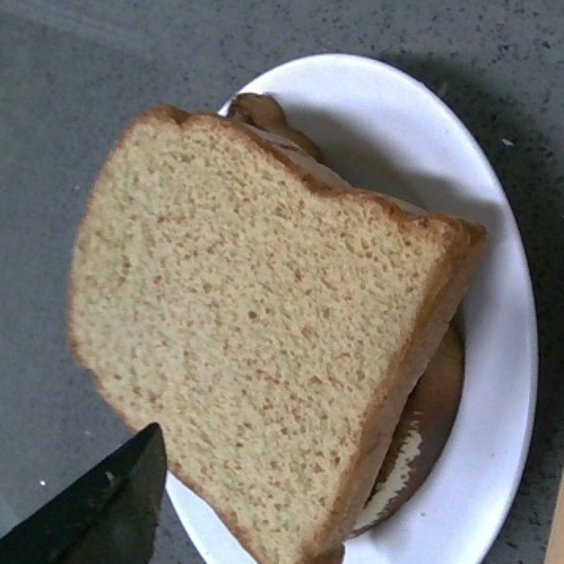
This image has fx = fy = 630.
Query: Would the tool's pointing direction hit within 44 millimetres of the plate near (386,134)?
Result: Yes
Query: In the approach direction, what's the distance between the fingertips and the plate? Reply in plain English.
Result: Measured along the approach axis, the fingertips are short of the plate by 114 millimetres.
